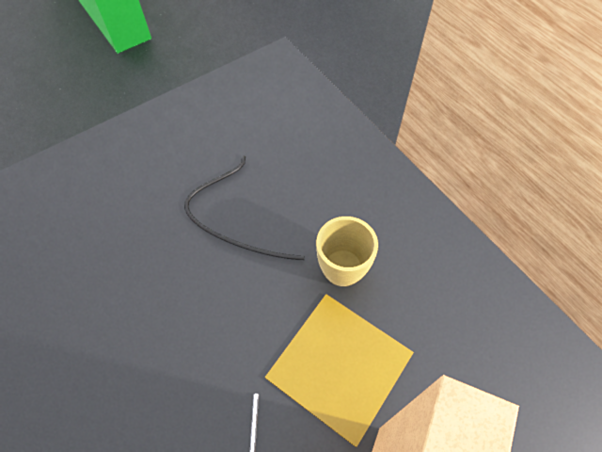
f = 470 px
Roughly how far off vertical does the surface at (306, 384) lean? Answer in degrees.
Approximately 90 degrees.

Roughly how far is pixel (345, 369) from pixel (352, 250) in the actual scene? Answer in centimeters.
Approximately 13.1 cm.

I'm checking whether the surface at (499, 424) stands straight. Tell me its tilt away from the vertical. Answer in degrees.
Approximately 90 degrees.

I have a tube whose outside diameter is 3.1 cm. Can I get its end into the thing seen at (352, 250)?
Yes.

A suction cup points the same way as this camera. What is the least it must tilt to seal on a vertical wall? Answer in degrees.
Approximately 61 degrees.

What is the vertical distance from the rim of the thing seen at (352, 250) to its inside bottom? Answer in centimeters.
Approximately 5.7 cm.

